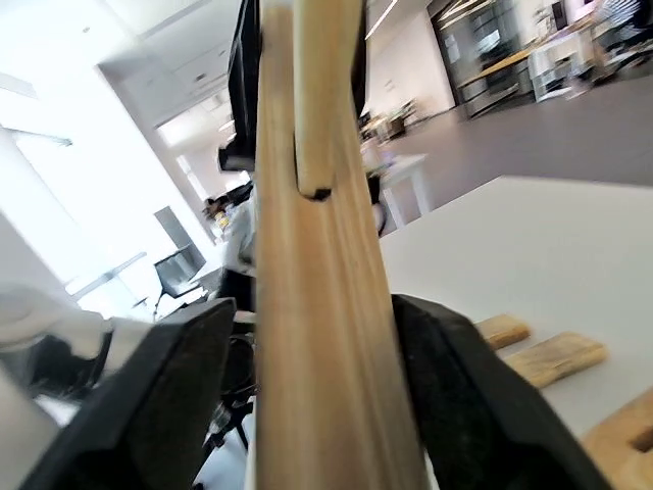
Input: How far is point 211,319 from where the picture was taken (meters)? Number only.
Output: 0.08
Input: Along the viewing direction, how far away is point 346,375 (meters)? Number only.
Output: 0.08
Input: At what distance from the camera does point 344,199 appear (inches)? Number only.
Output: 4
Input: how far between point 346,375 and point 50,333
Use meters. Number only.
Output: 0.30
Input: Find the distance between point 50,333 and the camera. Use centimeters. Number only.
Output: 26
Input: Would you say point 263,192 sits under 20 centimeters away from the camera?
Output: yes
